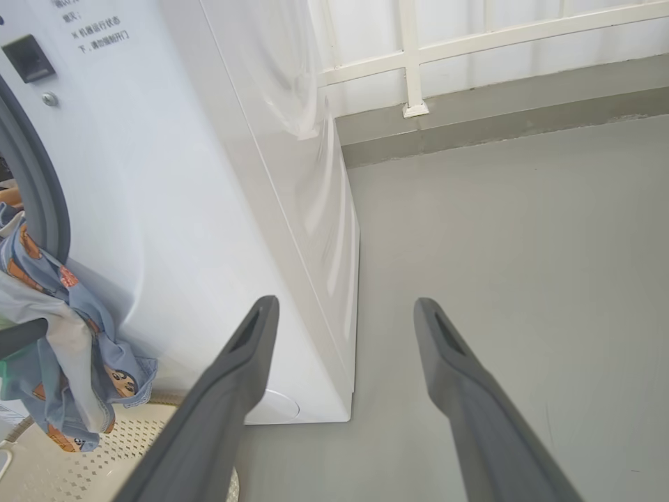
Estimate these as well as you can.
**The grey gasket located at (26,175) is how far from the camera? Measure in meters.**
0.225 meters.

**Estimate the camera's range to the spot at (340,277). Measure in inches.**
17.8 inches.

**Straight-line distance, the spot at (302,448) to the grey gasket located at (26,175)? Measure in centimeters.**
38.3 centimeters.

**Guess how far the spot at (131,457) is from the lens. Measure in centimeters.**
43.8 centimeters.

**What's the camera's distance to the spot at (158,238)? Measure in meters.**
0.233 meters.

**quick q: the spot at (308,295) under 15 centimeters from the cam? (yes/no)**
No.

